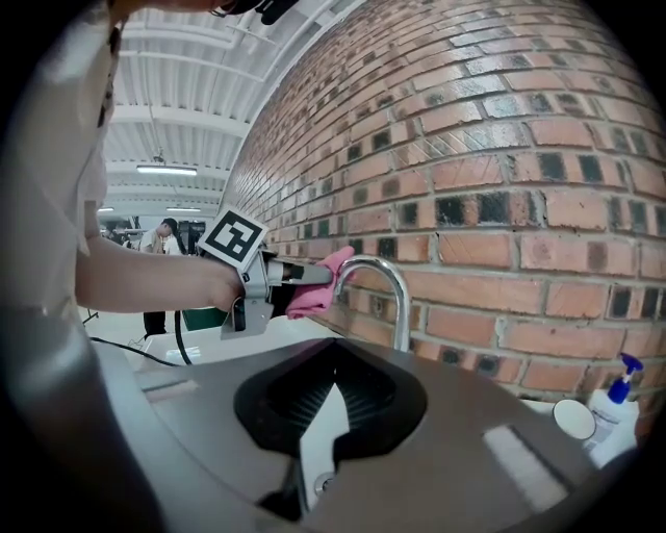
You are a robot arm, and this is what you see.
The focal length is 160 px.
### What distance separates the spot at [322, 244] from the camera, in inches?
17.5 in

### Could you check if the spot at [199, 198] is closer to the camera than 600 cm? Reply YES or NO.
YES

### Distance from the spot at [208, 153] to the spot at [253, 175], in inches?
94.5 in

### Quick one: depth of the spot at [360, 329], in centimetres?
35.4 cm

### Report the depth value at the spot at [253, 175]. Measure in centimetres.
102.1 cm

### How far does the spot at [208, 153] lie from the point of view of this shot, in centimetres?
205.9 cm

